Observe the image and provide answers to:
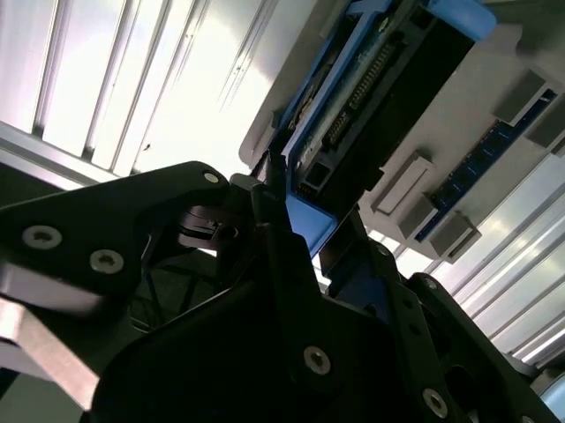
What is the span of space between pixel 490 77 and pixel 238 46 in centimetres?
17.7

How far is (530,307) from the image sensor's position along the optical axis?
35.9 centimetres

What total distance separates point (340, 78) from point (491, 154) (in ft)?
0.561

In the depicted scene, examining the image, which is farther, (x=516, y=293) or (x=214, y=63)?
(x=516, y=293)

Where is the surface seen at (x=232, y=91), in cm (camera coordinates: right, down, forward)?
(-3.5, -8.8, 25.8)

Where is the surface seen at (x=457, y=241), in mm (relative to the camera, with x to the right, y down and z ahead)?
(144, 26, 283)

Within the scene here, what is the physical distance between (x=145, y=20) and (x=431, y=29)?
0.680ft

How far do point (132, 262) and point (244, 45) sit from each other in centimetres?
21.4

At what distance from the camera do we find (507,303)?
35.6 cm

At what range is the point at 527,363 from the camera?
39.9 cm

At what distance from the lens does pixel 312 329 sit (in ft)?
0.228

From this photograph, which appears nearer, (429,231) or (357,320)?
(357,320)

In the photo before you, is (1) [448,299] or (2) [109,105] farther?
(2) [109,105]

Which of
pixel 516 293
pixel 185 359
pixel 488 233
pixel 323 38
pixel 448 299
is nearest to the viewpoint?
pixel 185 359

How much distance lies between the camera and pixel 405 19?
4.03 inches

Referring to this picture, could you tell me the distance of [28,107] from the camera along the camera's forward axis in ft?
0.873

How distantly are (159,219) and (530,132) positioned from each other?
28.2cm

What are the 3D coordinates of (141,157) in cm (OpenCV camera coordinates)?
(-11.4, -4.3, 28.6)

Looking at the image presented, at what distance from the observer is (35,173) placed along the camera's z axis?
0.289 m

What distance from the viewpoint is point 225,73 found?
0.252 m

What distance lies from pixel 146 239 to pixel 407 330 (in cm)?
6.9

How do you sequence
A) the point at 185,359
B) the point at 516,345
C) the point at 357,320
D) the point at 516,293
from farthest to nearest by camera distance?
1. the point at 516,345
2. the point at 516,293
3. the point at 357,320
4. the point at 185,359

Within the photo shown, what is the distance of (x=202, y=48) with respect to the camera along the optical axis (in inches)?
9.60
